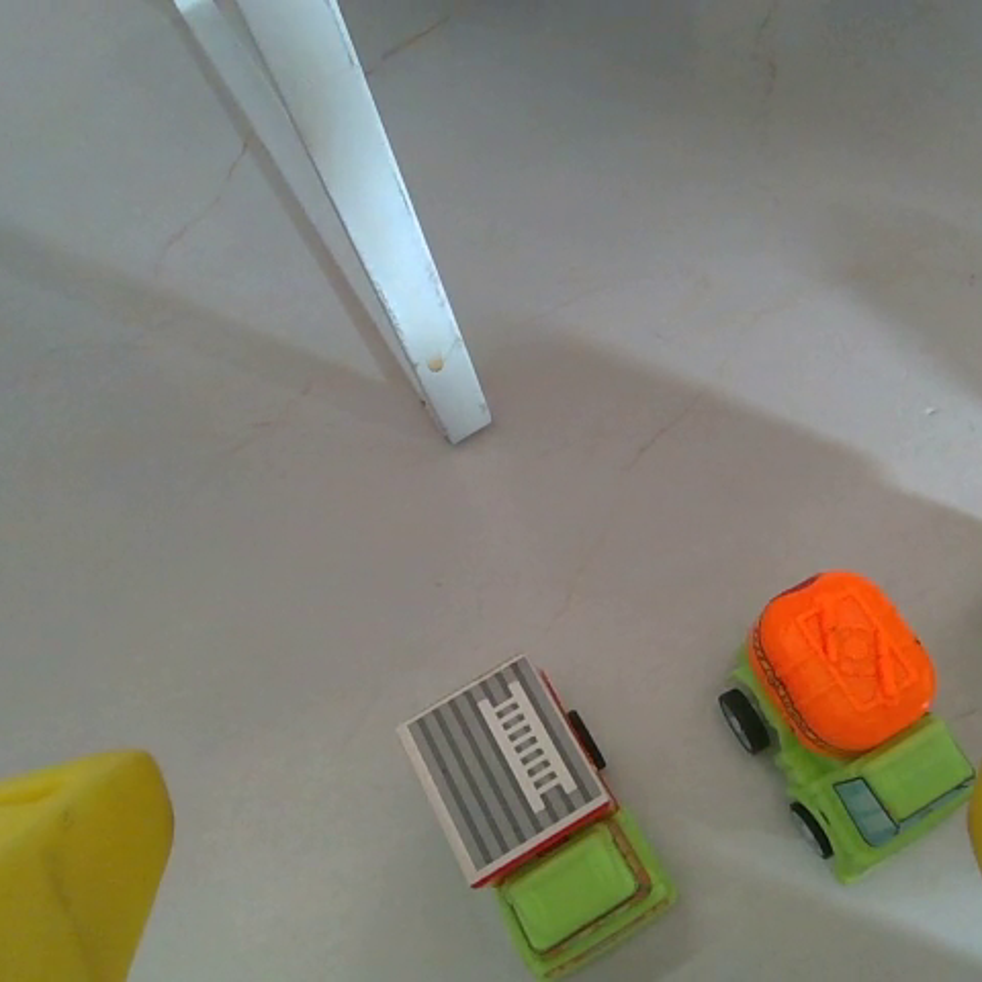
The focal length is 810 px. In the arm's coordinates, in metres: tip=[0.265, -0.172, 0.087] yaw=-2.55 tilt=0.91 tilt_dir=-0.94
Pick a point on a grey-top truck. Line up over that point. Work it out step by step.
Grey-top truck: pixel (530, 819)
Going straight down, the gripper lands at: (581, 814)
Gap right in the image: about -0.008 m
Gap up in the image: about -0.001 m
Image right, in the arm's axes = (cos(yaw), sin(yaw)) = (cos(-2.55), sin(-2.55)) = (-0.830, -0.558)
Image up, in the arm's axes = (-sin(yaw), cos(yaw)) = (0.558, -0.830)
Move = gap right * image right + gap up * image up = -0.008 * (-0.830, -0.558) + (-0.001) * (0.558, -0.830) = (0.006, 0.005) m
New position = tip + move = (0.265, -0.172) + (0.006, 0.005) = (0.271, -0.167) m
Distance to move = sqrt(0.006^2 + 0.005^2) = 0.008 m
Lined up before moving (within 0.02 m)? 0.008 < 0.02, so yes
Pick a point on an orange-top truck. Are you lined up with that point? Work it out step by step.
Orange-top truck: pixel (843, 727)
Going straight down, the gripper lands at: (581, 814)
Gap right in the image: about 0.044 m
Gap up in the image: about 0.013 m
Image right, in the arm's axes = (cos(yaw), sin(yaw)) = (cos(-2.55), sin(-2.55)) = (-0.830, -0.558)
Image up, in the arm's axes = (-sin(yaw), cos(yaw)) = (0.558, -0.830)
Move = gap right * image right + gap up * image up = 0.044 * (-0.830, -0.558) + 0.013 * (0.558, -0.830) = (-0.029, -0.035) m
New position = tip + move = (0.265, -0.172) + (-0.029, -0.035) = (0.236, -0.207) m
Distance to move = sqrt((-0.029)^2 + (-0.035)^2) = 0.045 m
Lined up (within 0.02 m)? 0.045 >= 0.02, so no
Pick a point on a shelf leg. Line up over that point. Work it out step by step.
Shelf leg: pixel (379, 266)
Going straight down, the gripper lands at: (581, 814)
Gap right in the image: about -0.031 m
Gap up in the image: about 0.085 m
Image right, in the arm's axes = (cos(yaw), sin(yaw)) = (cos(-2.55), sin(-2.55)) = (-0.830, -0.558)
Image up, in the arm's axes = (-sin(yaw), cos(yaw)) = (0.558, -0.830)
Move = gap right * image right + gap up * image up = -0.031 * (-0.830, -0.558) + 0.085 * (0.558, -0.830) = (0.073, -0.053) m
New position = tip + move = (0.265, -0.172) + (0.073, -0.053) = (0.338, -0.225) m
Distance to move = sqrt(0.073^2 + (-0.053)^2) = 0.090 m
Lined up before moving (within 0.02 m)? 0.090 >= 0.02, so no
